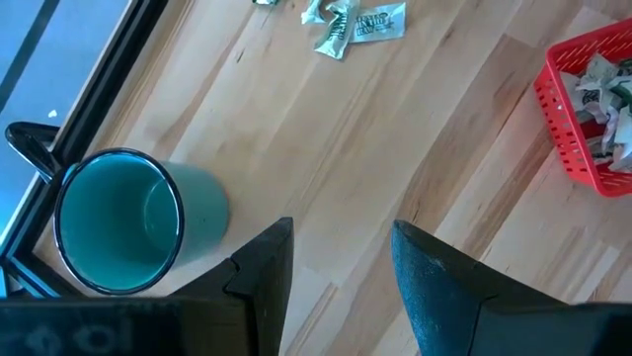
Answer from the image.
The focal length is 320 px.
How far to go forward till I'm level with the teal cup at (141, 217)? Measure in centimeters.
19.6 centimeters.
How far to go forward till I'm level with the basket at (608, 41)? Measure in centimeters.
16.0 centimeters.
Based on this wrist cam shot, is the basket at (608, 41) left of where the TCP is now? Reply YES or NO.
NO.
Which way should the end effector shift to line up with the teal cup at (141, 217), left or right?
Left.
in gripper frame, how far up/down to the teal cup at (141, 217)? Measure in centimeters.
9.0 centimeters down.
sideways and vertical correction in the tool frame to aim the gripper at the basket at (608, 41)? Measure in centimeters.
20.4 centimeters right, then 7.2 centimeters up.
